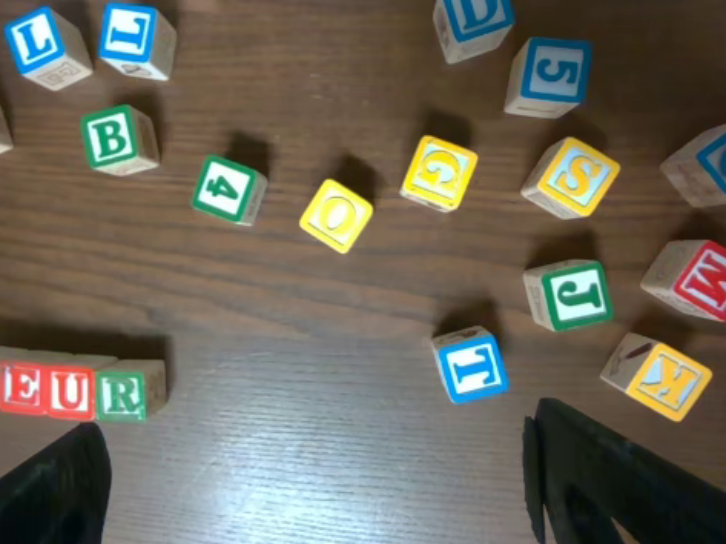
the blue-lettered cube at (550, 68) left/right of gripper: right
end effector approach distance the blue-lettered cube at (550, 68) (millimeters): 192
distance, fingertips to the yellow cube at (335, 217) (millimeters): 178
the yellow block at (669, 381) lateral offset from the fingertips (millimeters): right by 179
forward gripper travel left to the yellow block at (669, 381) (millimeters): 128
